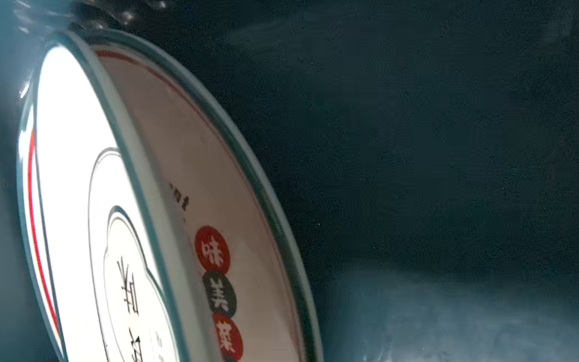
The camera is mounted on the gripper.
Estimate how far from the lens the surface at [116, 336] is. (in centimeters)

Approx. 15.9 centimeters.

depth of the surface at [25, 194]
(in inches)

Approx. 7.0 inches.

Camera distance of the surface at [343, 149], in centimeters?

Approx. 11.5 centimeters.

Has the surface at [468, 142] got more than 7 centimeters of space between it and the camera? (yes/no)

Yes.

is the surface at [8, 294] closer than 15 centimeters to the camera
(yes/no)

No.

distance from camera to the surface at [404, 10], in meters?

Approx. 0.098 meters.

